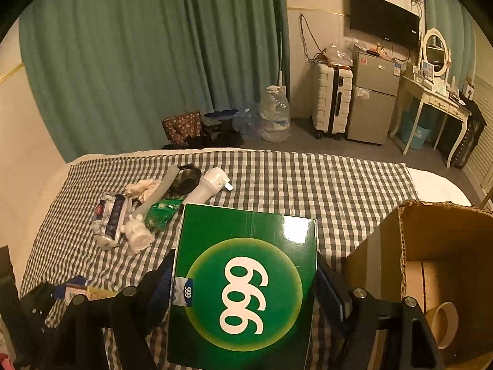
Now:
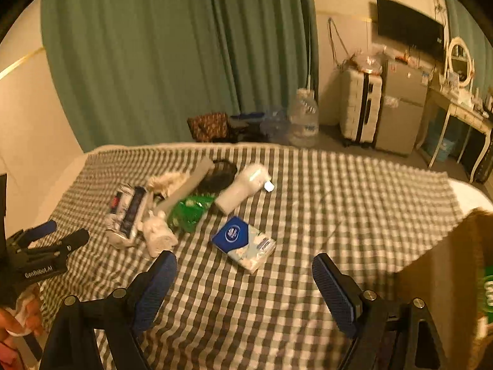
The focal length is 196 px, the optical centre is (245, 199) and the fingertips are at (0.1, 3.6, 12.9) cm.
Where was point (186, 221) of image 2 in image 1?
[160, 222]
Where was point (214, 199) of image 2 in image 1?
[182, 201]
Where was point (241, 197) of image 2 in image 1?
[205, 198]
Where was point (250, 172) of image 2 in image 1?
[211, 176]
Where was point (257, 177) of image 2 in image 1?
[217, 180]
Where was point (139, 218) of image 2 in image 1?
[121, 222]
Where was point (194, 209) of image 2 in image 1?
[165, 211]
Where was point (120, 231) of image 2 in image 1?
[106, 234]
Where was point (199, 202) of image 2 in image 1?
[169, 204]
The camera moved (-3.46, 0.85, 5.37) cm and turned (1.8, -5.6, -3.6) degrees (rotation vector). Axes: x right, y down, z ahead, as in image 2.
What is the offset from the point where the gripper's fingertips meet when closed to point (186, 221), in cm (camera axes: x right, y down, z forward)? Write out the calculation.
In image 1: (160, 222)
Lens distortion: small
Corrected for the turn = (160, 222) rotated by (-1.8, 5.6, 3.6) degrees = (180, 223)
Shift in x = 180 − 186 = -6 px, too small to triangulate
Depth by eye ≈ 29.4 cm
Right of the camera ≈ -9.1 cm
Down from the camera ≈ 3.4 cm
Offset = (right, down, depth) − fingertips = (-9.1, 3.4, 29.4) − (0.1, 3.6, 12.9) = (-9.2, -0.2, 16.5) cm
Between the fingers? no
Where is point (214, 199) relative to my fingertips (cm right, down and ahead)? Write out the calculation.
In image 1: (182, 201)
Lens distortion: too large to triangulate
Depth by eye ≈ 32.4 cm
Right of the camera = (x − centre x) × depth ÷ focal length = (214 − 245) × 32.4 ÷ 196 = -5.1 cm
Down from the camera = (y − centre y) × depth ÷ focal length = (199 − 199) × 32.4 ÷ 196 = 0.0 cm
Offset = (right, down, depth) − fingertips = (-5.1, 0.0, 32.4) − (0.1, 3.6, 12.9) = (-5.2, -3.6, 19.5) cm
Between the fingers? no
